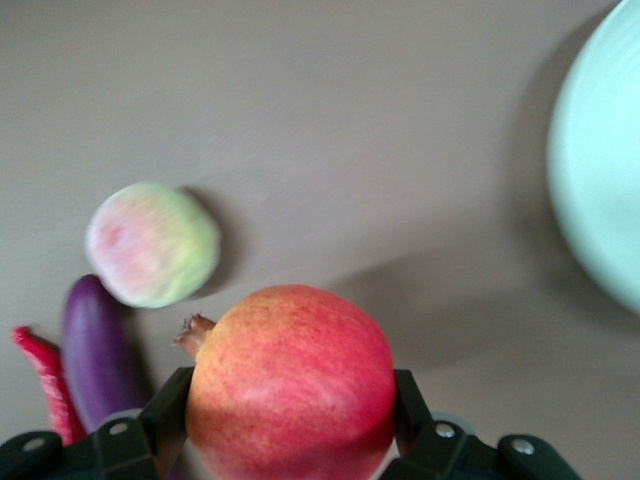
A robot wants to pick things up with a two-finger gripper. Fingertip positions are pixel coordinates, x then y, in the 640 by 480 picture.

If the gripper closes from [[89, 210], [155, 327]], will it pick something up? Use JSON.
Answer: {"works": false, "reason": "slips"}

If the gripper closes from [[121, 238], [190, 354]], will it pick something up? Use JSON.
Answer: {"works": false, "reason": "finger_hits_object"}

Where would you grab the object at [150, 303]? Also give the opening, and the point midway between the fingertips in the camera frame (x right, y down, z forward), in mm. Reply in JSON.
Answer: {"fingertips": [[122, 186], [195, 302]], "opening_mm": 88, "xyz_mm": [-105, 2, 247]}

